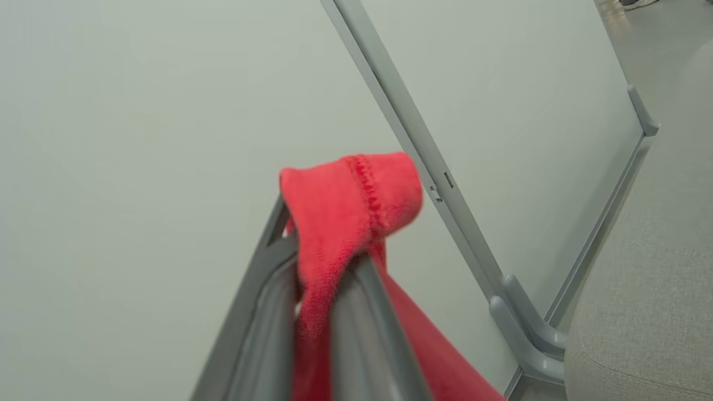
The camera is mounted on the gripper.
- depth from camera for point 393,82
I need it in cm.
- 67.7 centimeters
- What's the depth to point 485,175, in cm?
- 79.7 centimeters
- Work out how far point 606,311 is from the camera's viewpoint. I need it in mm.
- 563 millimeters
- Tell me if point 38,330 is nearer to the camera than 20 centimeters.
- no
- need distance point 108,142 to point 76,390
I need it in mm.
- 263 millimeters
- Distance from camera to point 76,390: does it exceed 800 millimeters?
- no
